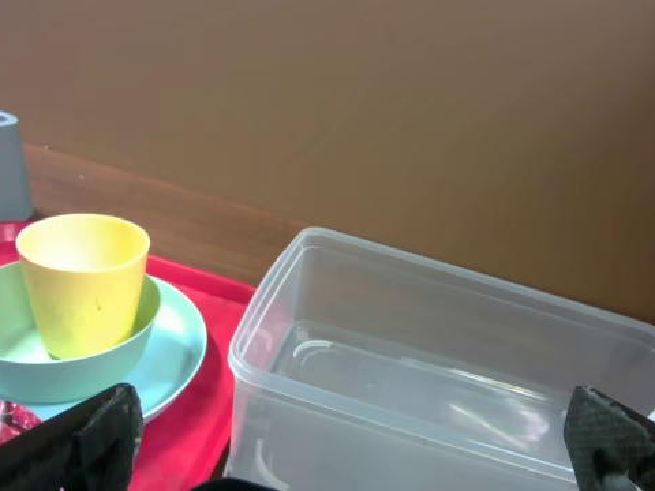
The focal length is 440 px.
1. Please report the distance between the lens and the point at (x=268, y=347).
The point at (x=268, y=347) has a depth from the camera of 298 mm.
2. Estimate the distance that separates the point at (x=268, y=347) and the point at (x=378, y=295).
Measured in 3D, the distance from the point at (x=268, y=347) to the point at (x=378, y=295) is 119 mm.
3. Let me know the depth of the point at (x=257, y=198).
The estimated depth of the point at (x=257, y=198) from the camera is 636 mm.
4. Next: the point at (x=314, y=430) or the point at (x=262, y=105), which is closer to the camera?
Measured from the camera, the closer of the point at (x=314, y=430) and the point at (x=262, y=105) is the point at (x=314, y=430).
